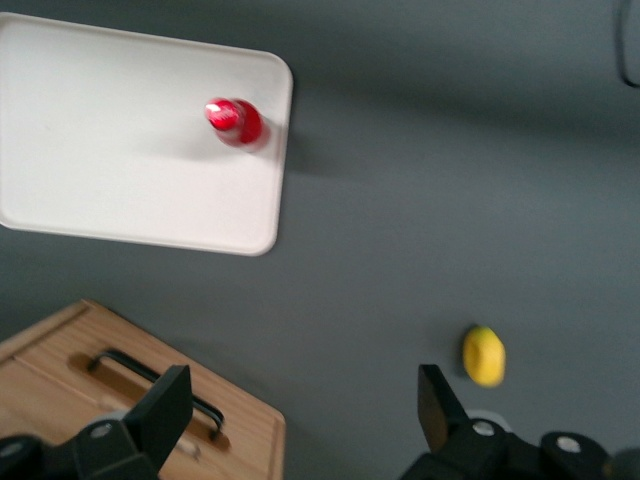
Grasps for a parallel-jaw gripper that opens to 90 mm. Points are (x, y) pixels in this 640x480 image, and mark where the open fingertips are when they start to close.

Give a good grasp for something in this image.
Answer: [[457, 356], [506, 355]]

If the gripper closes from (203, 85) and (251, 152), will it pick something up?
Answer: Yes

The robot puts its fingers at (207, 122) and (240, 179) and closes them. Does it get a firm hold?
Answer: No

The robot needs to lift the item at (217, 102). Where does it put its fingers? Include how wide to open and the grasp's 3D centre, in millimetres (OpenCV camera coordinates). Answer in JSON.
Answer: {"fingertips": [[216, 145], [251, 99]], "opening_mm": 54, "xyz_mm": [-84, -109, 357]}

